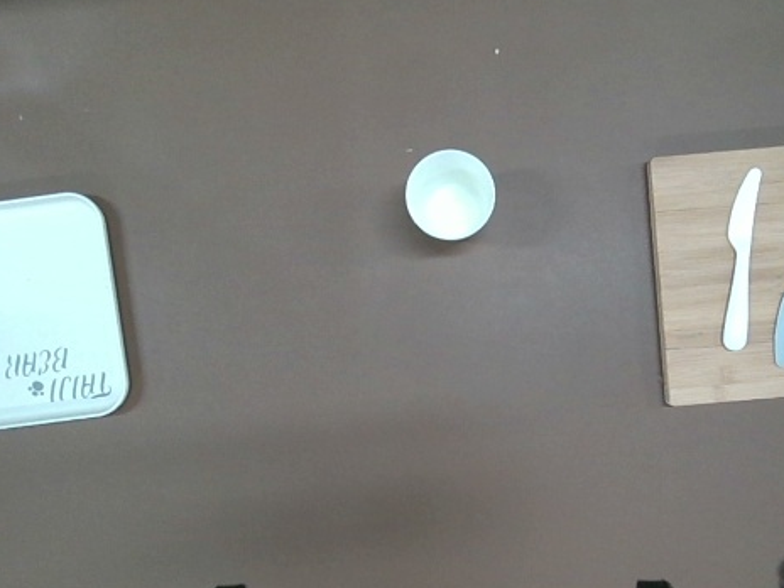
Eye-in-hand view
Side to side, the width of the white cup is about 7.8 cm.
